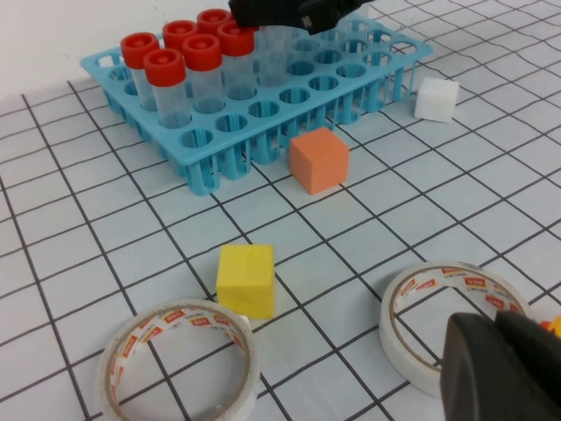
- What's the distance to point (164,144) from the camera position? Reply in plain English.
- It's 40.5 centimetres away.
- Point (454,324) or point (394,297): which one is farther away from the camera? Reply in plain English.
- point (394,297)
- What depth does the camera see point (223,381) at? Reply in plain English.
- Close to 31.2 centimetres.
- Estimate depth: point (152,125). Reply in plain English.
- The camera is 42.2 centimetres from point (152,125).
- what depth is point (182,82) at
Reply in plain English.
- About 40.0 centimetres from the camera.
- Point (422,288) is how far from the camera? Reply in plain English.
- It's 35.5 centimetres away.
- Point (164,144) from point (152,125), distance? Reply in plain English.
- About 2.7 centimetres.
